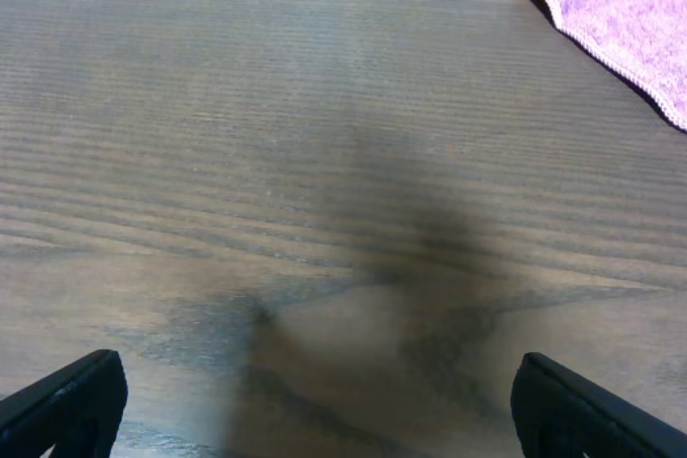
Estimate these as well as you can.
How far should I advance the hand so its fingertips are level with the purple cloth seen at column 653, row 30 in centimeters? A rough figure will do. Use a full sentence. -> The forward offset of the purple cloth seen at column 653, row 30 from the gripper's fingertips along the tool axis is 20 centimeters.
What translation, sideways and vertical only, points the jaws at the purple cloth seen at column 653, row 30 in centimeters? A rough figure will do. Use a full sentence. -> To face the purple cloth seen at column 653, row 30 head-on, the hand should translate 20 centimeters to the right and 7 centimeters up.
